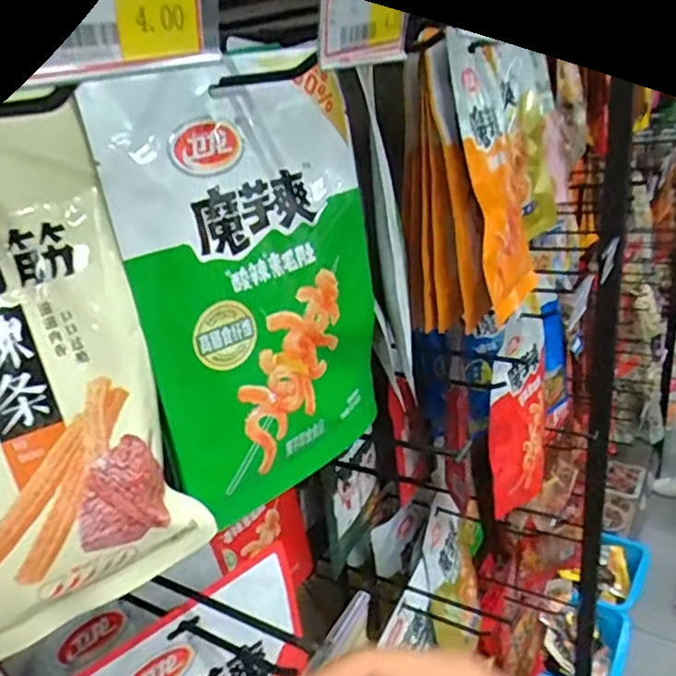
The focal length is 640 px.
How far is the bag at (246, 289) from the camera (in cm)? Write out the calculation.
Edges: (187, 67), (293, 487)
True size ≈ 25.8 cm
Apparent size = √((293 - 187)² + (487 - 67)²) = 433 px
Depth = focal length · true size / apparent size = 640 · 25.8 / 433 = 38.1 cm
